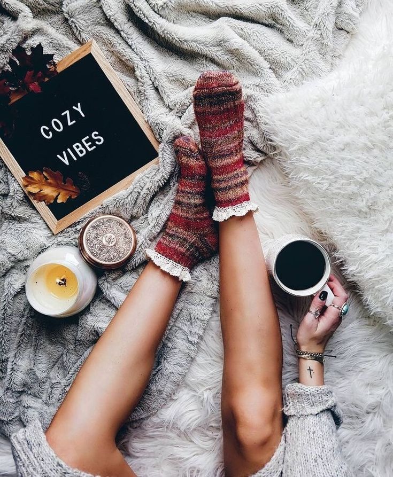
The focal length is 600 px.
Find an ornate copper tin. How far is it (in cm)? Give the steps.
Pixel: (107, 242)
Endpoints: (79, 247), (136, 236)
Span in pixels = √((136 − 79)² + (247 − 236)²) = 58 px
Real span ≈ 9.5 cm
Distance from the camera = focal length × real span ÷ span in pixels = 600 × 9.5 ÷ 58 = 98.3 cm
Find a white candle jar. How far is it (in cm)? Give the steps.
Pixel: (60, 282)
Endpoints: (35, 309), (83, 259)
Span in pixels = √((83 − 35)² + (309 − 259)²) = 69 px
Real span ≈ 11.1 cm
Distance from the camera = focal length × real span ÷ span in pixels = 600 × 11.1 ÷ 69 = 96.5 cm
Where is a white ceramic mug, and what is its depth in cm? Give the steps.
Pixel: (307, 290)
Endpoints: (274, 242), (333, 297)
Span in pixels = √((333 − 274)² + (297 − 242)²) = 81 px
Real span ≈ 12.8 cm
Distance from the camera = focal length × real span ÷ span in pixels = 600 × 12.8 ÷ 81 = 94.8 cm
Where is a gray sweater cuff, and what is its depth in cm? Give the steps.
Pixel: (310, 401)
Endpoints: (284, 395), (339, 409)
Span in pixels = √((339 − 284)² + (409 − 395)²) = 57 px
Real span ≈ 8.9 cm
Distance from the camera = focal length × real span ÷ span in pixels = 600 × 8.9 ÷ 57 = 93.7 cm
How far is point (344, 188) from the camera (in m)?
0.961
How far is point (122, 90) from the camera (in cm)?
101.3
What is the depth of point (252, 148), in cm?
102.8
